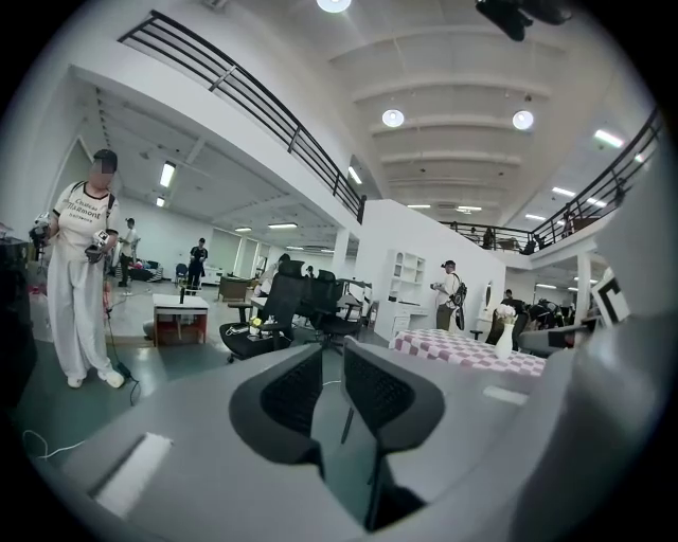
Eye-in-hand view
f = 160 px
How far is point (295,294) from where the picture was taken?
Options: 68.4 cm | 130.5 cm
130.5 cm
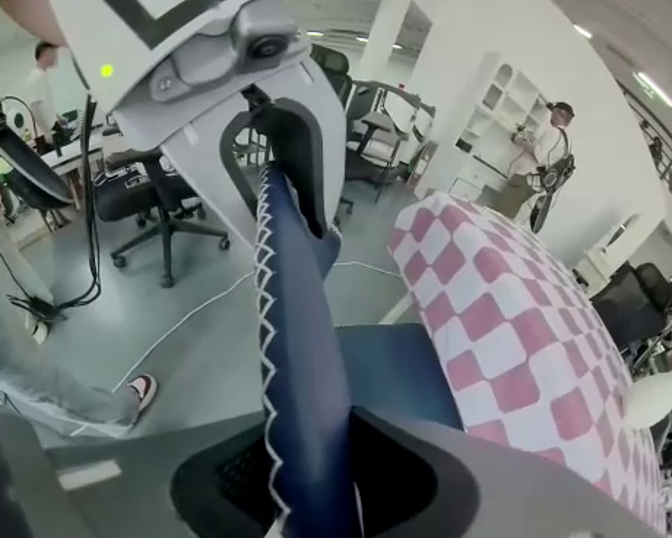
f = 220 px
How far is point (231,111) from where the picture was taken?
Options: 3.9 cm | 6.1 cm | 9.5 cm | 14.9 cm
9.5 cm
